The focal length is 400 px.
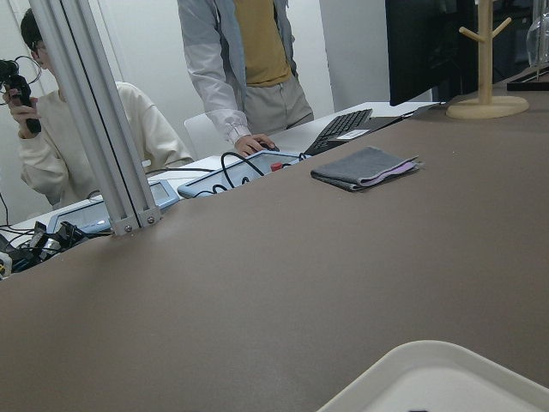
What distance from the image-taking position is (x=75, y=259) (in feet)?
1.72

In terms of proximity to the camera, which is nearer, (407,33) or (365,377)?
(365,377)

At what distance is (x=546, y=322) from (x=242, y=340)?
21.8 centimetres

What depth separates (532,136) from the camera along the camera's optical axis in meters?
0.62

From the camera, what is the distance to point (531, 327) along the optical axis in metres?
0.27

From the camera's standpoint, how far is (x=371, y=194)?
0.54 meters

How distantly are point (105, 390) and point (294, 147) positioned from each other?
103.3cm

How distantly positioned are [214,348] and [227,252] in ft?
0.52

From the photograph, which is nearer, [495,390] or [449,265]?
[495,390]

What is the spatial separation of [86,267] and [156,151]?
104.2cm

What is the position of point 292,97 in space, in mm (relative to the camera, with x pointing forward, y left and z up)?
(1616, -73, 449)

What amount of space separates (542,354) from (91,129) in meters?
0.52

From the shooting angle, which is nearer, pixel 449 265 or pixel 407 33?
pixel 449 265

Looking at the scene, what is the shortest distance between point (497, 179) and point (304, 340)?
0.35 meters

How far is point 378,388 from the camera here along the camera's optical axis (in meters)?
0.24

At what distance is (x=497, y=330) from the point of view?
27.3 centimetres

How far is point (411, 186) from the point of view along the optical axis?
53.4 centimetres

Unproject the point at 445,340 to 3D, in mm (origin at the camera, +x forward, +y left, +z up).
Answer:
(274, -118, -91)

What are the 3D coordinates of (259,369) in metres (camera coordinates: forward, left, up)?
(0.284, 0.011, -0.115)

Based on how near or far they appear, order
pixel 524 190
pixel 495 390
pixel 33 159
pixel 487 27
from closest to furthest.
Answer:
pixel 495 390 → pixel 524 190 → pixel 487 27 → pixel 33 159

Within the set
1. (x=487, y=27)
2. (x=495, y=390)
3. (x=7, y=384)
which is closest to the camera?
(x=495, y=390)

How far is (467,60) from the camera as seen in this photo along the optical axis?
3.313 ft

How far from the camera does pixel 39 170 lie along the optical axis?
1272 millimetres
